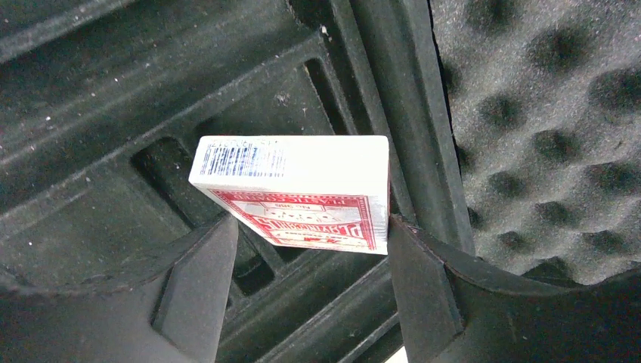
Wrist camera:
<question>What's the straight distance from the open case at 113,91 over to the red deck at 292,190 (inches)?</question>
<answer>That's roughly 3.5 in.</answer>
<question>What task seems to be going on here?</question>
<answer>The gripper seems to be picking up or placing a small red and white card box in a black plastic case.</answer>
<question>Let me know whether the spot at pixel 498,282 is farther from the camera than 2 in. Return a boolean.</question>
<answer>True</answer>
<question>So how far away from us is the open case at 113,91 in this picture (inches)?</question>
<answer>About 5.2 in from the camera.</answer>
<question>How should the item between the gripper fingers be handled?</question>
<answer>Grip gently to avoid crushing it.</answer>
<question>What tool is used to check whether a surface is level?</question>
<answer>A spirit level.</answer>
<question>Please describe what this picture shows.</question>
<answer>A small red and white box that looks like a deck of playing cards is between two dark gripper fingers, above a dusty black plastic case with grey bumpy foam on the right.</answer>
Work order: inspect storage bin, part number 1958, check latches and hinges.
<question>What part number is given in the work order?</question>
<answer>The part number in the work order is 1958.</answer>
<question>depth from camera for the red deck at 292,190
Report lengths in inches.</question>
<answer>4.0 in or so.</answer>
